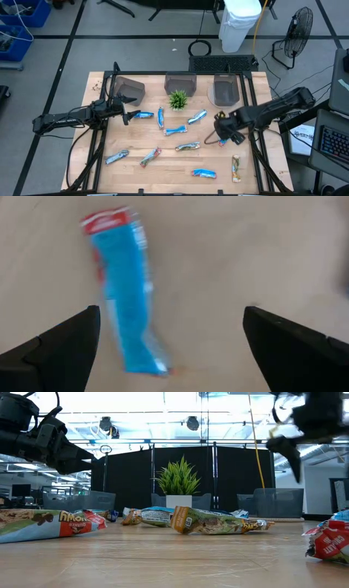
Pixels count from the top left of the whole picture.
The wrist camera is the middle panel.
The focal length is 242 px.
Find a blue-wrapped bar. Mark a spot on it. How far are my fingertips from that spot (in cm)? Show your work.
Where the fingertips would meet: at (172, 316), depth ≈ 10.9 cm
Blue-wrapped bar: at (127, 291), depth ≈ 16.8 cm
Forward = object depth - fingertip depth = 16.8 - 10.9 = 5.9 cm
Right of the fingertips ≈ -2.6 cm
Down from the fingertips ≈ -0.7 cm
Straight-line distance = sqrt(forward^2 + right^2 + down^2) = sqrt(5.9^2 + (-2.6)^2 + (-0.7)^2) = 6.5 cm
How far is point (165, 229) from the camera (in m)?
0.177
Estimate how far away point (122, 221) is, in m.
0.159
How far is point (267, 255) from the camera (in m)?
0.186
